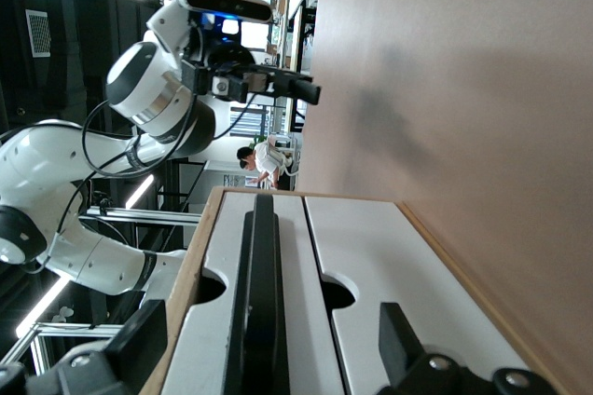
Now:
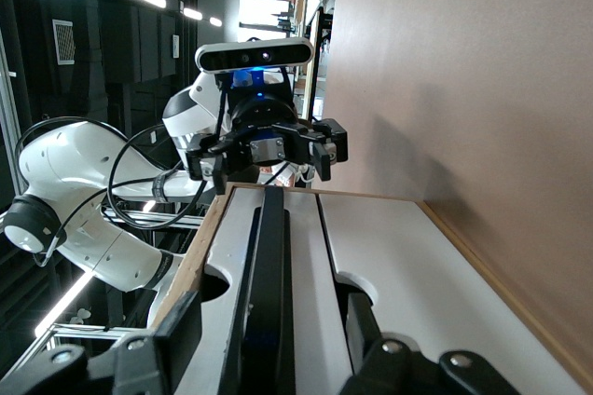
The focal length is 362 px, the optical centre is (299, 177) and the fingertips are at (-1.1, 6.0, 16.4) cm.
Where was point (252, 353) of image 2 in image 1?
[252, 347]
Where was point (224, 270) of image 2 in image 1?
[220, 273]
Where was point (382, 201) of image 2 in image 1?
[364, 202]
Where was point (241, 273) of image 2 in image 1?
[236, 275]
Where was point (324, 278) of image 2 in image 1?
[310, 277]
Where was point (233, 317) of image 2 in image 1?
[232, 316]
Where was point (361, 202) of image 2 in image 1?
[344, 204]
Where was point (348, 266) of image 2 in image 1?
[333, 266]
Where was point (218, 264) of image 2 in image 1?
[215, 267]
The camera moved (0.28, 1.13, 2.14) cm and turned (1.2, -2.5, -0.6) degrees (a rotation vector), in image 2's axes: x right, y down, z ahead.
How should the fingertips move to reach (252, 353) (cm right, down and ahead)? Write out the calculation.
In image 1: (252, 347)
Lens distortion: small
Without the rotation = (252, 347) rotated by (-1.2, 2.5, 0.6) degrees = (266, 355)
Shift in x = 266 - 252 = 14 px
Pixels from centre = 266 - 299 = -33 px
Depth = (focal length * move right - pixels from centre * move ahead) / shift = (362 * 0.28 - (-33) * 2.14) / 14 = (101.36 - (-70.62)) / 14 = 171.98 / 14 = 12.3 cm
Right of the camera = (x - centre x) * depth / focal length = (252 - 299) * 12.3 / 362 = -1.6 cm
Down from the camera = (y - centre y) * depth / focal length = (353 - 177) * 12.3 / 362 = 6.0 cm
Offset = (right, down, depth) - fingertips = (-1.6, 6.0, 12.3) - (-1.1, 6.0, 16.4) = (-0.5, 0.0, -4.1) cm
Between the fingers? maybe
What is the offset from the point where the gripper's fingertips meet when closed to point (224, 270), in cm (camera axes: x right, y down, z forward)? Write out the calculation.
In image 1: (220, 273)
Lens distortion: small
Without the rotation = (220, 273) rotated by (-1.2, 2.5, 0.6) degrees = (235, 280)
Shift in x = 235 - 224 = 11 px
Pixels from centre = 235 - 299 = -64 px
Depth = (focal length * move right - pixels from centre * move ahead) / shift = (362 * 0.28 - (-64) * 2.14) / 11 = (101.36 - (-136.96)) / 11 = 238.32 / 11 = 21.7 cm
Right of the camera = (x - centre x) * depth / focal length = (224 - 299) * 21.7 / 362 = -4.5 cm
Down from the camera = (y - centre y) * depth / focal length = (270 - 177) * 21.7 / 362 = 5.6 cm
Offset = (right, down, depth) - fingertips = (-4.5, 5.6, 21.7) - (-1.1, 6.0, 16.4) = (-3.4, -0.4, 5.3) cm
Between the fingers? no
